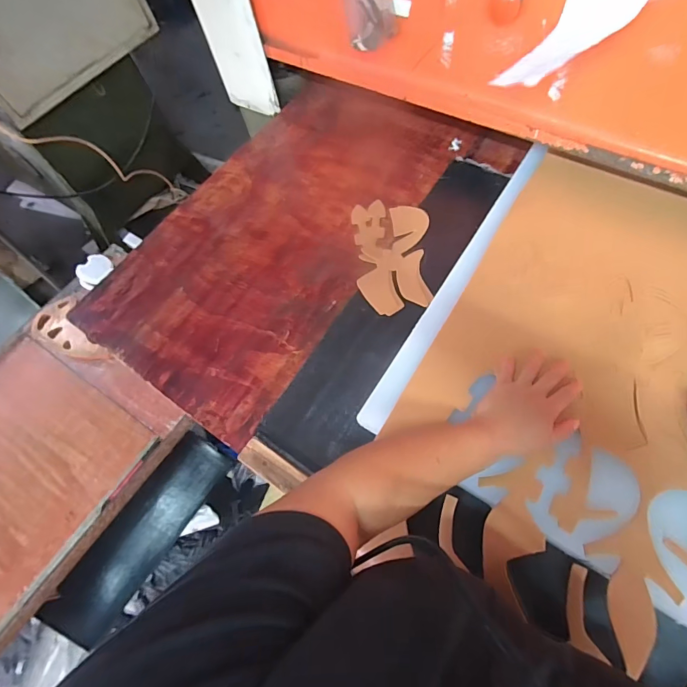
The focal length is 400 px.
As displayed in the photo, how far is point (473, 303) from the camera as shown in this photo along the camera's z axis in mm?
528

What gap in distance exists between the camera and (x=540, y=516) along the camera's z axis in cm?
41.1

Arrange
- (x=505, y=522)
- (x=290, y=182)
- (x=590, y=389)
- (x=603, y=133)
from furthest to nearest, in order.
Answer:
(x=290, y=182), (x=603, y=133), (x=590, y=389), (x=505, y=522)

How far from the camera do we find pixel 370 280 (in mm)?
625

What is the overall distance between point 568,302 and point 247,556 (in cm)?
48.6

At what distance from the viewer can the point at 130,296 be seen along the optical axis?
0.693m

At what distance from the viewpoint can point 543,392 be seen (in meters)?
0.447

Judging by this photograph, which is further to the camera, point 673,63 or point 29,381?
point 29,381

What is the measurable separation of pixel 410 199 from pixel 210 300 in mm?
381

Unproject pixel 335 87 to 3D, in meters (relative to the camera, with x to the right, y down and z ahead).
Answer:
(-0.015, -0.535, 0.832)

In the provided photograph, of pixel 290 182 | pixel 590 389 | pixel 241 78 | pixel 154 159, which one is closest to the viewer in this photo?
pixel 590 389

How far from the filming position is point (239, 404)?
1.904 feet

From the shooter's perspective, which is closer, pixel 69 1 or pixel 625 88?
pixel 625 88

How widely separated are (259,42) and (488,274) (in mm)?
643

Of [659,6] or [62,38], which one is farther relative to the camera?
[62,38]

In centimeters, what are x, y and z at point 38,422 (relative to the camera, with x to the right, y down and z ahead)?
(-63.0, 16.5, 86.3)

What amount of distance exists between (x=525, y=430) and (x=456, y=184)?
451 mm

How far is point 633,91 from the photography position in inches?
18.75

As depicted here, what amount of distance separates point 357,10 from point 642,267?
1.794 feet

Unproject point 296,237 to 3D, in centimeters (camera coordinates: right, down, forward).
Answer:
(-8.0, -18.4, 69.7)

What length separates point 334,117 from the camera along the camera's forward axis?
0.810 meters

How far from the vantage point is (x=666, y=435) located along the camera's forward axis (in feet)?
1.388

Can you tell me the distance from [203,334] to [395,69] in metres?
0.540
